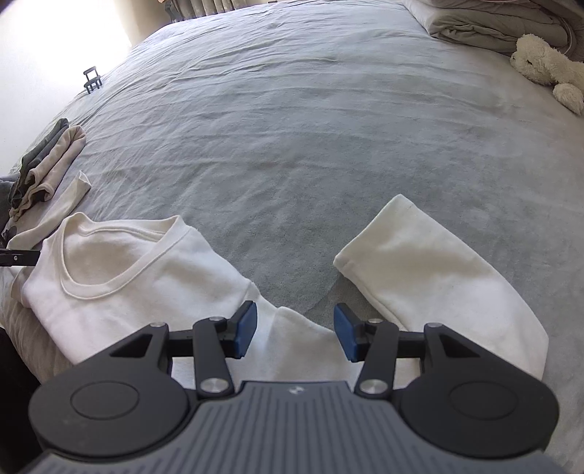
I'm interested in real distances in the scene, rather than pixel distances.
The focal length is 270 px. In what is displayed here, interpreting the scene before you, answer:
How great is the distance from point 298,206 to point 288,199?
0.014 meters

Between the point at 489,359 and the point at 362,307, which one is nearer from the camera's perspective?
the point at 489,359

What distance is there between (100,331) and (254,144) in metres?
0.247

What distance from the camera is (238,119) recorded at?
337mm

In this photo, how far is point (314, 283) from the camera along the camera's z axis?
0.194 metres

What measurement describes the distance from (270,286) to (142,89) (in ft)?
2.214

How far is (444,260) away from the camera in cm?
17.0

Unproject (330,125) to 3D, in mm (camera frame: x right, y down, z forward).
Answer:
(43, -136, 295)

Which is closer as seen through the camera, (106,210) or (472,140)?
(472,140)

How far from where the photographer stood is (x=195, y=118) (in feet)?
1.205

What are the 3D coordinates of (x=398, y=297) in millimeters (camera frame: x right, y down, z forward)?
(68, 37, 167)

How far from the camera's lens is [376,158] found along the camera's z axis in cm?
25.4

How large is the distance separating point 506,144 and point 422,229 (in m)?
0.208

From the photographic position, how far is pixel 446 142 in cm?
25.4

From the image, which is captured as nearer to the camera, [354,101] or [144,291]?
[144,291]

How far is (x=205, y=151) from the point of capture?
12.17 inches

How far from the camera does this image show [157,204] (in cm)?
27.2

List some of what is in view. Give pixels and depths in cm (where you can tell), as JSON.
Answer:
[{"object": "white plush toy", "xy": [548, 69]}, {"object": "sweatshirt", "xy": [120, 284], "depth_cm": 13.7}]
